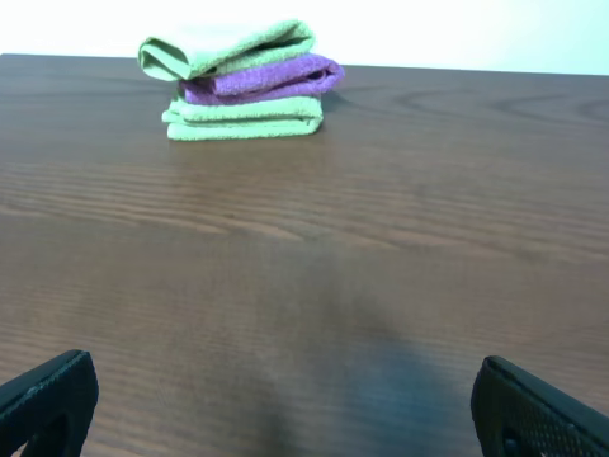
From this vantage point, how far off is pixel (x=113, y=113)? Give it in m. 0.468 m
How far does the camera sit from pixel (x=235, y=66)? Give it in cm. 38.6 cm
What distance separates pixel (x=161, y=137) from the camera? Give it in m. 0.431 m
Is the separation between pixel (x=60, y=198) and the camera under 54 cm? yes
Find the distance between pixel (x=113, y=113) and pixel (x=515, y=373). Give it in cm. 49.4 cm
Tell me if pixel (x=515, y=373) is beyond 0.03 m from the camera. yes
